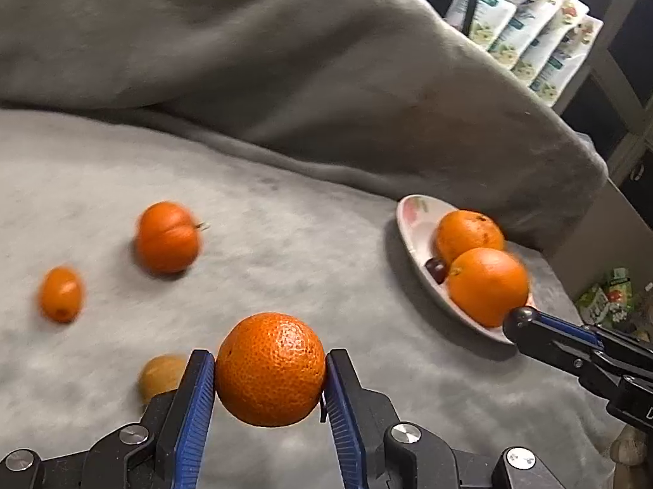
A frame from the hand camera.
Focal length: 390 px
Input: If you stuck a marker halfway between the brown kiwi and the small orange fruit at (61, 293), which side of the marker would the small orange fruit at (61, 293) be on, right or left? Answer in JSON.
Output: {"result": "left"}
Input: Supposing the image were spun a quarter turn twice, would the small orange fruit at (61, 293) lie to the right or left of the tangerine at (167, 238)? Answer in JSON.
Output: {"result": "right"}
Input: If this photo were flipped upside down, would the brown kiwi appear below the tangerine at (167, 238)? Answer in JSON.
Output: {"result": "no"}
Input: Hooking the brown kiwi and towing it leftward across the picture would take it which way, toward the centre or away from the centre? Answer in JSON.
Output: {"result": "away from the centre"}
